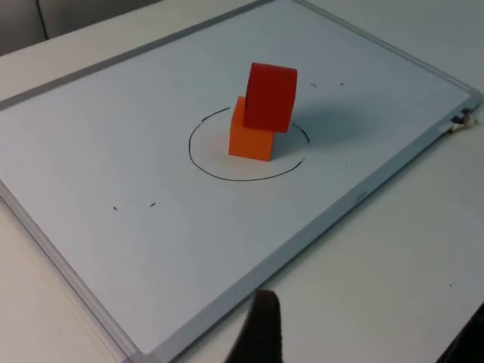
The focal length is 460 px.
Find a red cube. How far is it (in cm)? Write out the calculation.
Position in the image: (271, 86)
Edge pixels: (265, 129), (275, 66)
Size in the image = √((275 − 265)² + (129 − 66)²) = 64 px
Actual size ≈ 6.7 cm
Distance = focal length × actual size / size in the image = 460 × 6.7 / 64 = 48.2 cm
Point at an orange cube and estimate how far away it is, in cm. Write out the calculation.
Position in the image: (249, 143)
Edge pixels: (230, 124), (273, 132)
Size in the image = √((273 − 230)² + (132 − 124)²) = 44 px
Actual size ≈ 4.8 cm
Distance = focal length × actual size / size in the image = 460 × 4.8 / 44 = 50.2 cm
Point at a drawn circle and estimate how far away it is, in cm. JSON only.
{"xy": [209, 155], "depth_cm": 54.0}
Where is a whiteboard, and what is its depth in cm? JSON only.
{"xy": [169, 242], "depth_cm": 46.0}
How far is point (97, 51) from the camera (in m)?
0.68
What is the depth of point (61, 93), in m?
0.60
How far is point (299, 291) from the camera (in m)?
0.44
